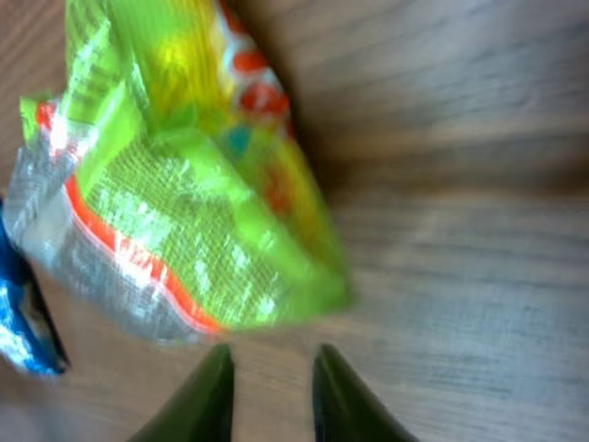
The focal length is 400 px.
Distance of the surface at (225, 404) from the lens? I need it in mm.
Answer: 86mm
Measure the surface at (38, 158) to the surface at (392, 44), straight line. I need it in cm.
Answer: 12.1cm
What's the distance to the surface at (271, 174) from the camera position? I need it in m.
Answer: 0.102m
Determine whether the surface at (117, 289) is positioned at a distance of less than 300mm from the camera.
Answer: Yep
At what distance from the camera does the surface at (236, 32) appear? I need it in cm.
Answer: 11.0cm
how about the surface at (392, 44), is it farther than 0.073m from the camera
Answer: Yep
